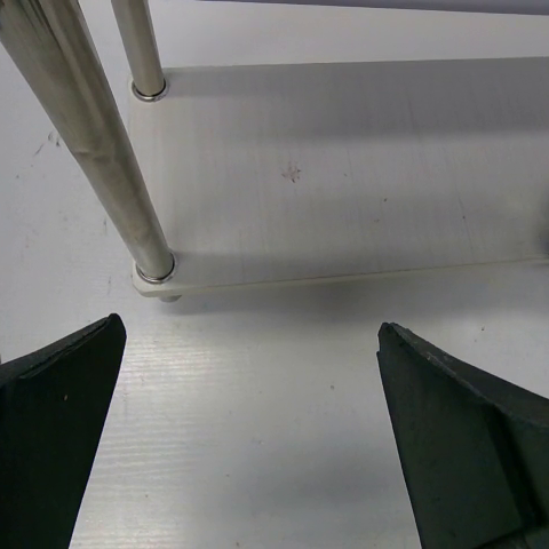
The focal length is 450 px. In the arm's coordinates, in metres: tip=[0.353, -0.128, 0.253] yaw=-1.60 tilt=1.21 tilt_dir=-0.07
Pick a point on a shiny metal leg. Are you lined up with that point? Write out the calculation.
Shiny metal leg: pixel (135, 37)
Spot straight below the gripper: (231, 389)
Gap right in the picture: about -0.081 m
Gap up in the picture: about 0.228 m
Picture right, in the arm's axes = (cos(yaw), sin(yaw)) = (cos(-1.60), sin(-1.60)) = (-0.029, -1.000)
Picture up, in the arm's axes = (-sin(yaw), cos(yaw)) = (1.000, -0.029)
Move = gap right * picture right + gap up * picture up = -0.081 * (-0.029, -1.000) + 0.228 * (1.000, -0.029) = (0.230, 0.074) m
New position = tip + move = (0.353, -0.128) + (0.230, 0.074) = (0.583, -0.054) m
Length of the move = sqrt(0.230^2 + 0.074^2) = 0.242 m
Lined up (within 0.02 m)? 0.242 >= 0.02, so no
